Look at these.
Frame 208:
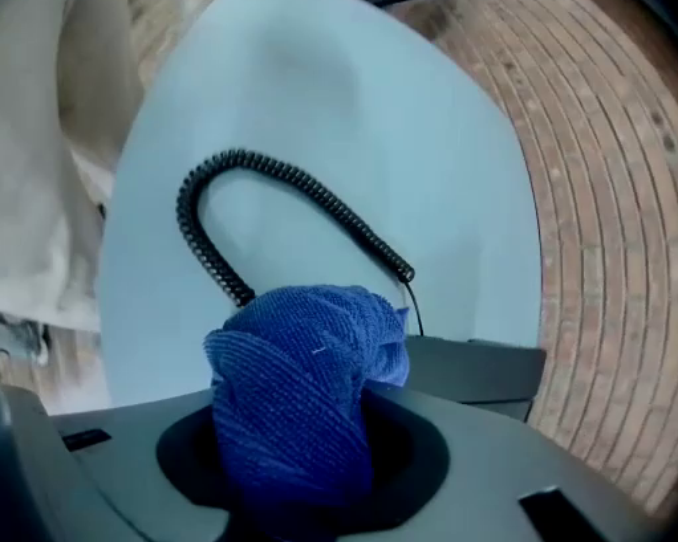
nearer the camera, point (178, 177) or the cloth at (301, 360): The cloth at (301, 360).
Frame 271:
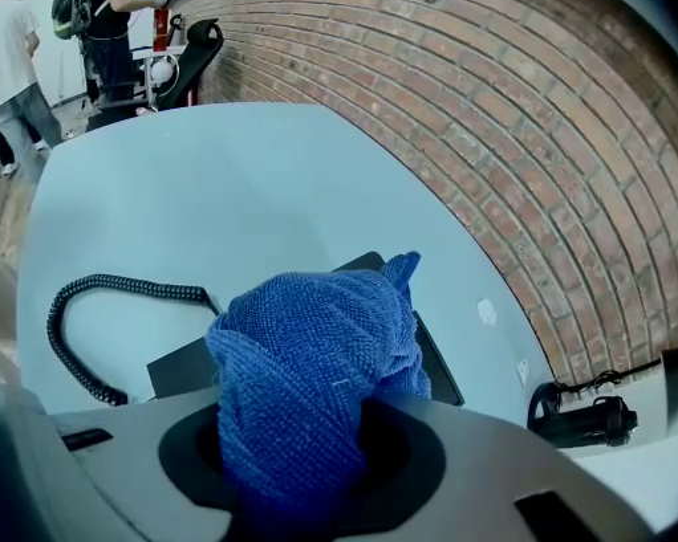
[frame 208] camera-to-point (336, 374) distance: 7.4 cm.
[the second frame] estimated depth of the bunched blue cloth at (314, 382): 6.9 cm.
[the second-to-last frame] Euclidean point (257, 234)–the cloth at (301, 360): 9.1 cm.
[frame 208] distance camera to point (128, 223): 8.6 cm.
